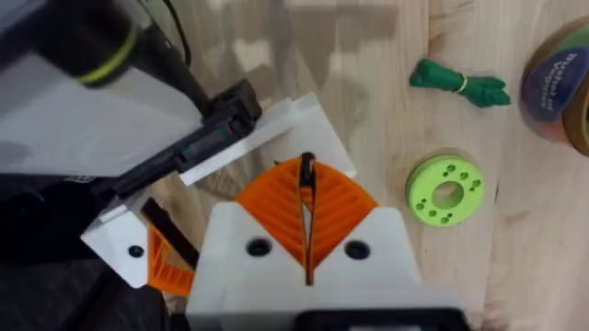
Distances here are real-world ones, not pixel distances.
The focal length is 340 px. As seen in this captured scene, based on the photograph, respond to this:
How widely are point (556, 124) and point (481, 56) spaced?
0.323 feet

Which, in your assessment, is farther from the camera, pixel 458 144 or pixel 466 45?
pixel 458 144

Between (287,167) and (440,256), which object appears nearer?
(287,167)

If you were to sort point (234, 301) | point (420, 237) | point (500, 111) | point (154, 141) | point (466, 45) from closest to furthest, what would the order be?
point (234, 301)
point (154, 141)
point (466, 45)
point (500, 111)
point (420, 237)

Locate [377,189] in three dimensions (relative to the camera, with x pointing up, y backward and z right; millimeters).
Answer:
(-36, -410, 96)

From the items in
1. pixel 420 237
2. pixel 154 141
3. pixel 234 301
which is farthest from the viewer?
pixel 420 237

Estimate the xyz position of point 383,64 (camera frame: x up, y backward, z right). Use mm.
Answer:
(101, -355, 89)

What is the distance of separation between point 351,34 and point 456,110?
14.6 cm

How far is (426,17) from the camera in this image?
0.339 meters

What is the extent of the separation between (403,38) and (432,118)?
95 mm

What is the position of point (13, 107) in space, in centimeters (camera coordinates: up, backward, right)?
(1.5, -9.5, -8.1)

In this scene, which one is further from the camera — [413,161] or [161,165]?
[413,161]

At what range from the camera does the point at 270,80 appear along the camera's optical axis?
358mm

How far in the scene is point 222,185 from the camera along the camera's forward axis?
15.71 inches

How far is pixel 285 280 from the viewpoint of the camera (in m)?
0.122

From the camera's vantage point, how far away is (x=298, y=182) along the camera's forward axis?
17.4 centimetres

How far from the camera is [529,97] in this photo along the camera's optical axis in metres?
0.349

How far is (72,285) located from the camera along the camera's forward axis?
62.88 inches

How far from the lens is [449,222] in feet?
1.333

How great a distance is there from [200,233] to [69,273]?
154.7cm

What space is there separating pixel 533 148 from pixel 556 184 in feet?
0.208

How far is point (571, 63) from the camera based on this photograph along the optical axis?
29.4cm
